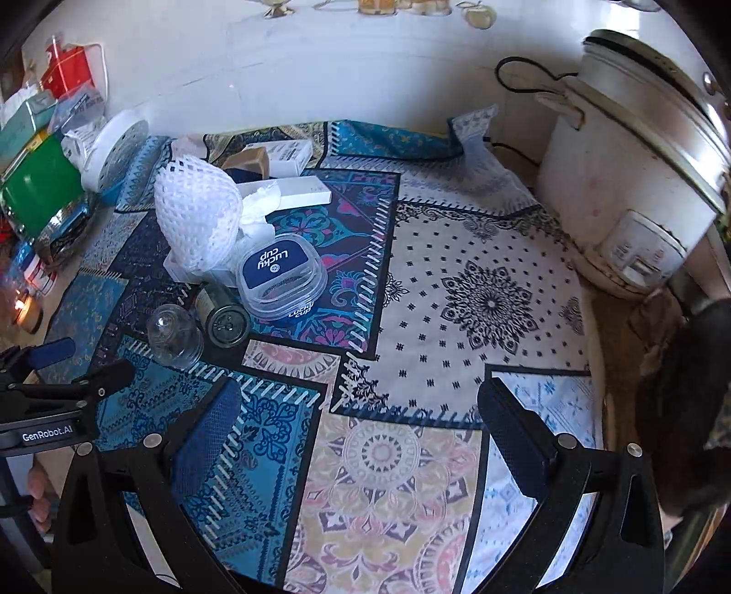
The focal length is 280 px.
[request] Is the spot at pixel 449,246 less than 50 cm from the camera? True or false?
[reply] True
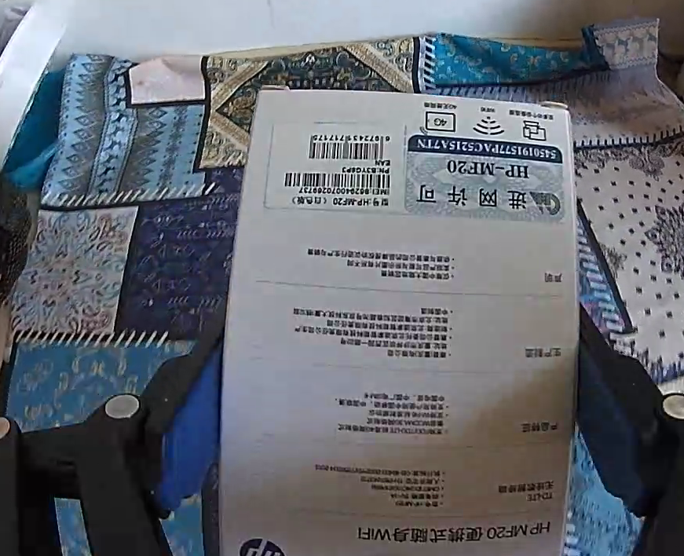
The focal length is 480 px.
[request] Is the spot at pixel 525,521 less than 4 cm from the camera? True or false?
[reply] False
